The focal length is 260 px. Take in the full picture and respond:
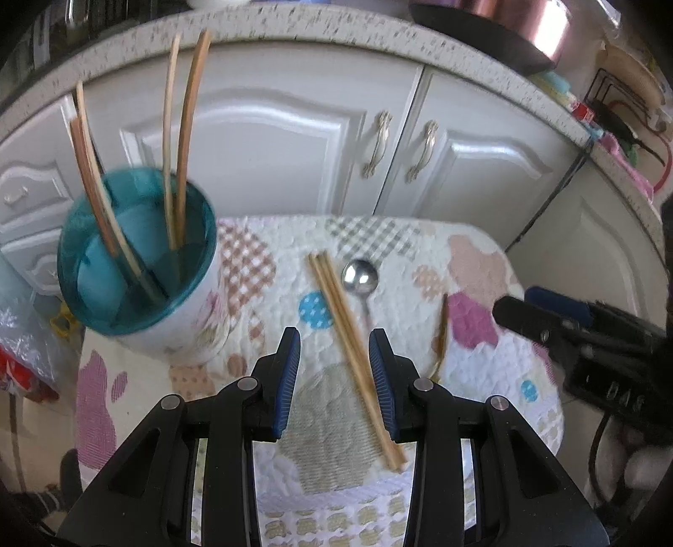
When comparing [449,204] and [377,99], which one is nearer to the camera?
[377,99]

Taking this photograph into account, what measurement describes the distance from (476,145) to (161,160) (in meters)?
0.47

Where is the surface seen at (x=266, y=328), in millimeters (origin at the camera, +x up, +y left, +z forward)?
(-51, 63, 238)

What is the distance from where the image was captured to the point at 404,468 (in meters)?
0.18

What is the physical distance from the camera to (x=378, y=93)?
0.25 metres

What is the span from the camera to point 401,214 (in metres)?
0.45

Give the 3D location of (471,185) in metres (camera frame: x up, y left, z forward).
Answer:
(0.161, -0.251, 0.401)

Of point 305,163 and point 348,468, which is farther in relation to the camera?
point 305,163

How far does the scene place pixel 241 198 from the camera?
0.36m

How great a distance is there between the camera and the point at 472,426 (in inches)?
2.43

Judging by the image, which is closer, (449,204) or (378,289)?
(378,289)

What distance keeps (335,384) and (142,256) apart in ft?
0.65

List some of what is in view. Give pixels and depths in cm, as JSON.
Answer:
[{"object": "floral utensil holder", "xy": [139, 252], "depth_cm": 16.5}]

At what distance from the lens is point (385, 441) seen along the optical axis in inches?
7.47

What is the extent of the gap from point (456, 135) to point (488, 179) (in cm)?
12.9

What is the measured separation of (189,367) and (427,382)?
209mm

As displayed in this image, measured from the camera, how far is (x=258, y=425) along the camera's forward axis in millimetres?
65

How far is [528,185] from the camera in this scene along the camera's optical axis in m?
0.40
